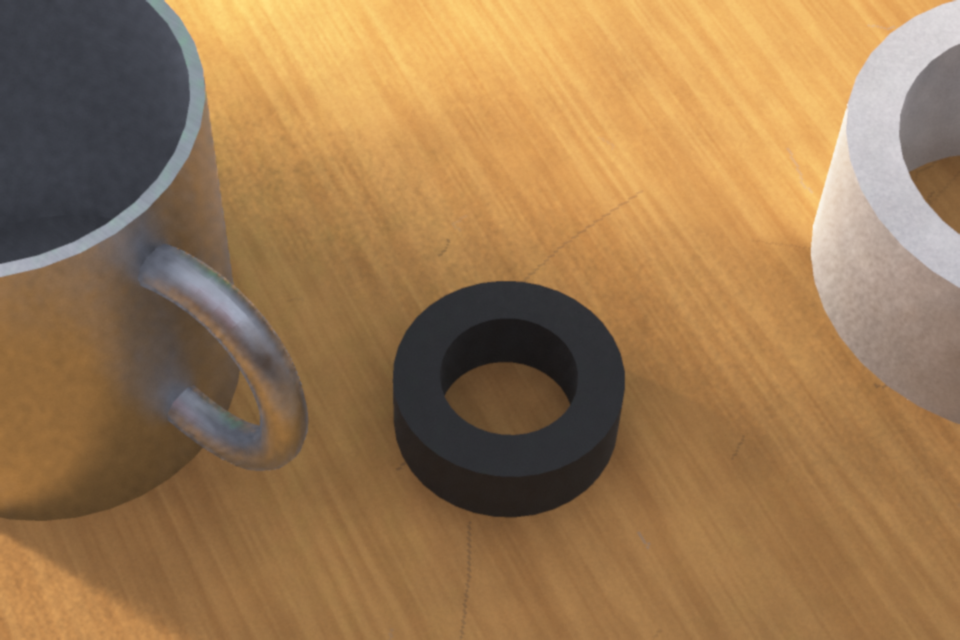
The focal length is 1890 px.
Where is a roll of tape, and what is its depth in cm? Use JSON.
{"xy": [518, 338], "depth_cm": 45.1}
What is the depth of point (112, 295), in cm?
37.4
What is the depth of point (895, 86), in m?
0.450
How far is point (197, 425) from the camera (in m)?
0.417
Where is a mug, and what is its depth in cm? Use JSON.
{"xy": [106, 295], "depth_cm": 37.3}
